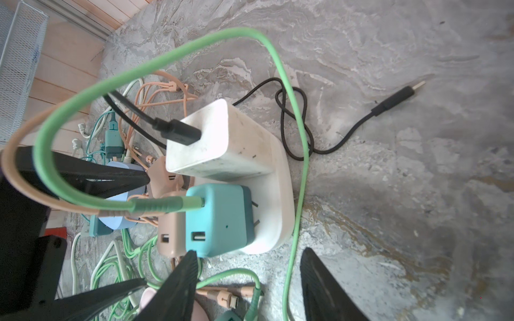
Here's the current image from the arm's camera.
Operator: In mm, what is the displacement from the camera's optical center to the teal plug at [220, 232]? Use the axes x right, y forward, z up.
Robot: (-14, 103, -40)
